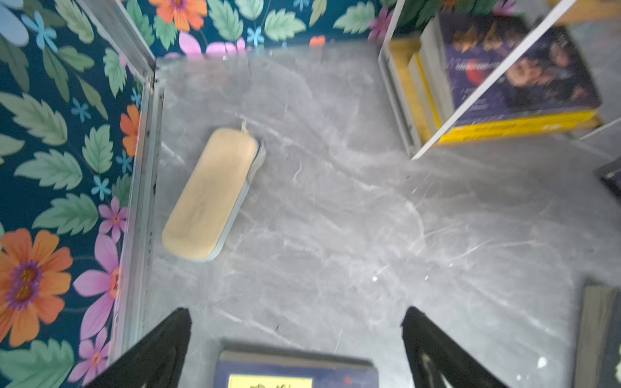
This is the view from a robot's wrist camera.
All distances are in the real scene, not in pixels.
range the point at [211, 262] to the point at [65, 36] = 352 mm.
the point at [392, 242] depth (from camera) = 307 mm.
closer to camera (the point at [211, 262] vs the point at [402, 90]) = The point at [211, 262].
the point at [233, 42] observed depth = 429 mm.
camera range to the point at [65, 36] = 296 mm.
